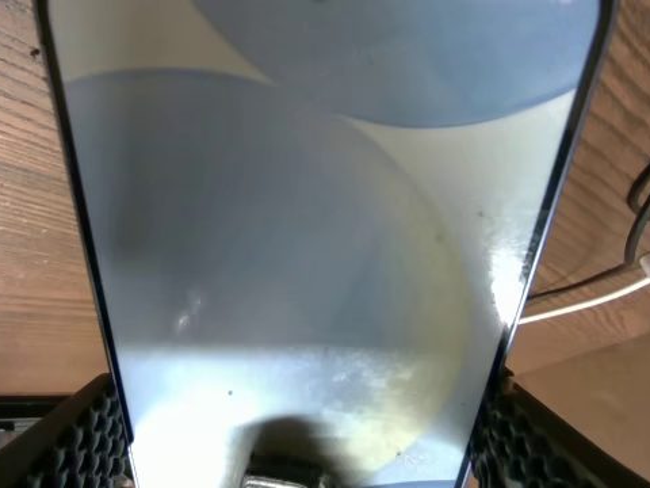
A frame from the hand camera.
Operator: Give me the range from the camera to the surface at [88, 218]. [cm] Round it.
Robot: 7 cm
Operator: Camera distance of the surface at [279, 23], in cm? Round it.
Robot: 6 cm
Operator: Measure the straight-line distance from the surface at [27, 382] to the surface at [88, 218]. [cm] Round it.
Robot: 35 cm
